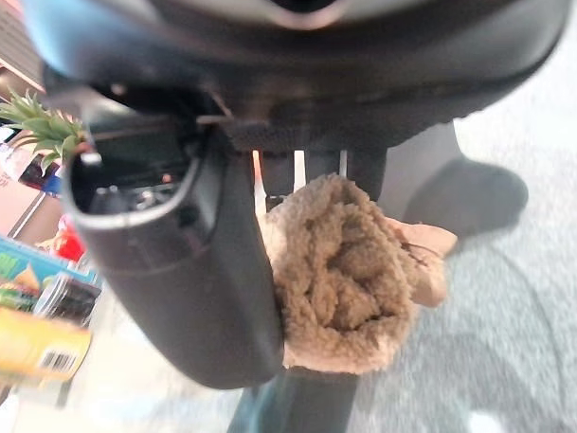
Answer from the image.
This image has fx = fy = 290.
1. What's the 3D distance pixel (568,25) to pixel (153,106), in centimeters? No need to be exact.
Roughly 24 centimeters
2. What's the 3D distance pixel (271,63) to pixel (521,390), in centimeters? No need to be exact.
Roughly 14 centimeters
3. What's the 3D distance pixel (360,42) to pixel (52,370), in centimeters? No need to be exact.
Roughly 50 centimeters
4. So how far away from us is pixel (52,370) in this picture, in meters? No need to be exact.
Roughly 0.36 meters
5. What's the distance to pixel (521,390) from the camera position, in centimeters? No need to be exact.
Roughly 10 centimeters
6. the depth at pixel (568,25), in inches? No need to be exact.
Roughly 7 inches
